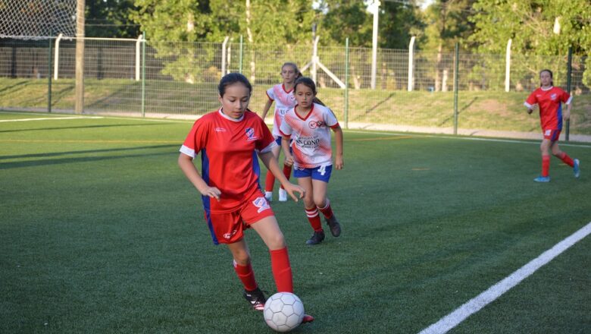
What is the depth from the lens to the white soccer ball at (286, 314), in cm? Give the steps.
Edges: (263, 312), (304, 312)
True size across the view ≈ 24.7 cm
Apparent size = 304 - 263 = 41 px
Focal length ≈ 740 px
Depth = focal length × true size / apparent size = 740 × 24.7 / 41 = 445.8 cm
